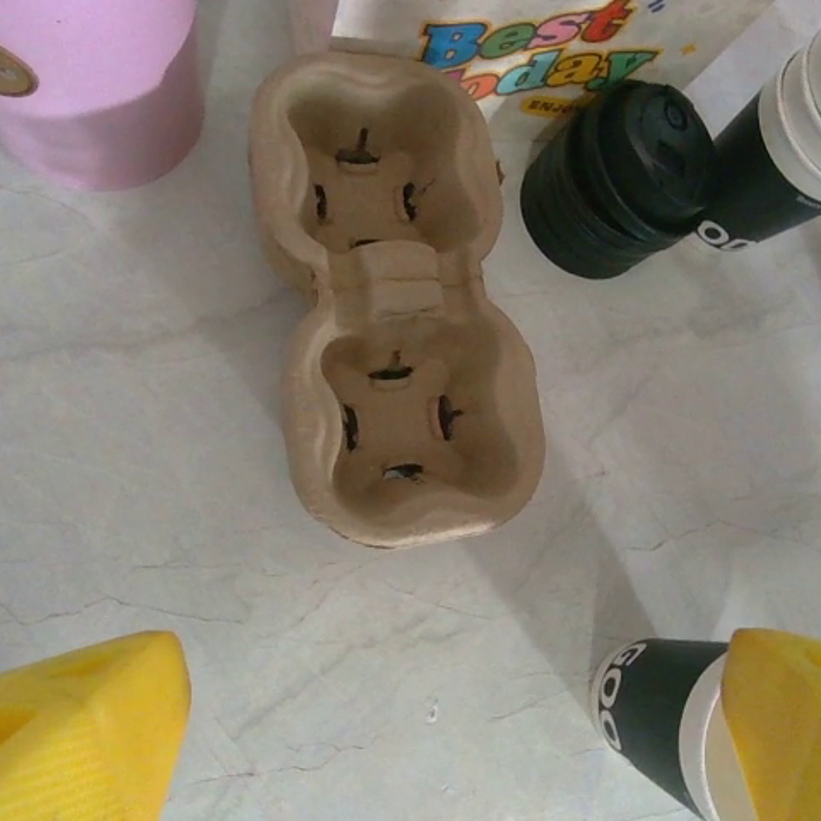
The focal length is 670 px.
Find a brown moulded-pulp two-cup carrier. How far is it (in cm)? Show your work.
Pixel: (414, 435)
Opposite edges: (361, 56), (428, 540)
Size in pixels = sqrt((428 - 361)^2 + (540 - 56)^2) = 489 px
True size: about 21.4 cm
Depth = focal length * true size / size in pixels = 670 * 21.4 / 489 = 29.3 cm
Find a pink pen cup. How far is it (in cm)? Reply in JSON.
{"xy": [84, 86], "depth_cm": 26.0}
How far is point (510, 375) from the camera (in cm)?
29.6
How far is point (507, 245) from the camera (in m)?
0.397
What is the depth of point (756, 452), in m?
0.425
